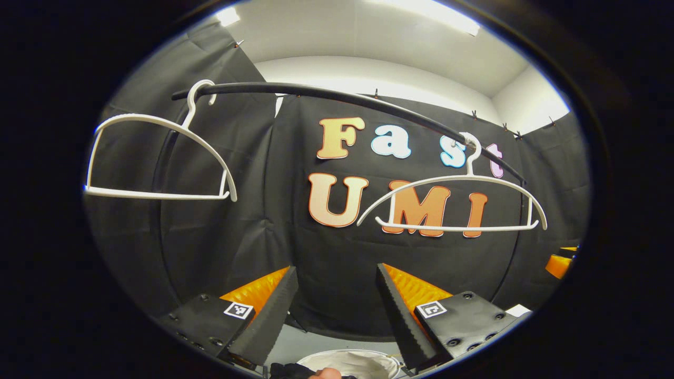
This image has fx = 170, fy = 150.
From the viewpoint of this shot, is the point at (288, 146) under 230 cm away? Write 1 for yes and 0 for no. 1
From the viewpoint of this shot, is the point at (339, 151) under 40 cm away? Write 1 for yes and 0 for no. 0
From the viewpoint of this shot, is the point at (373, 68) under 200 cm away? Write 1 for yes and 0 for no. 1
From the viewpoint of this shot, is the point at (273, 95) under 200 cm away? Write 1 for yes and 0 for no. 1
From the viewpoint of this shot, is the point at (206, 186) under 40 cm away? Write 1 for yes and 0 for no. 0
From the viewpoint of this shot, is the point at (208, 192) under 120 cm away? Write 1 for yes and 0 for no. 1
